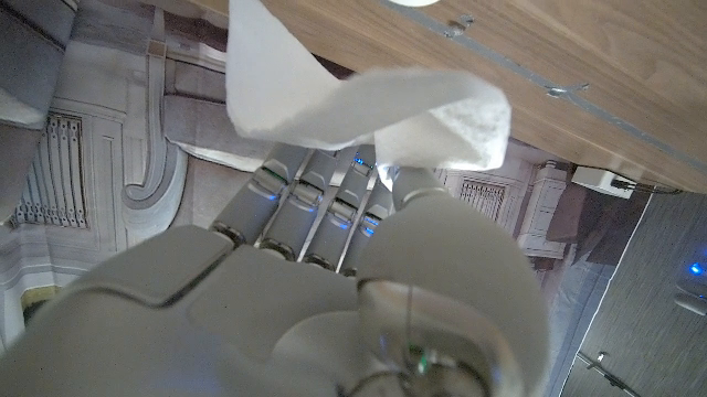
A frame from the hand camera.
Which one is closer to the lens, the spot at (381, 21) or the spot at (138, 194), in this image?
The spot at (381, 21).

How far away does the spot at (605, 229) sit from the point where this was shot? (Unit: m)
Around 0.792 meters.

Between the spot at (609, 49) and the spot at (647, 278), which is at greater depth?
The spot at (647, 278).

If I'm looking through this camera, how far away is the spot at (120, 170)? (Unit: m)
Around 0.469 meters.

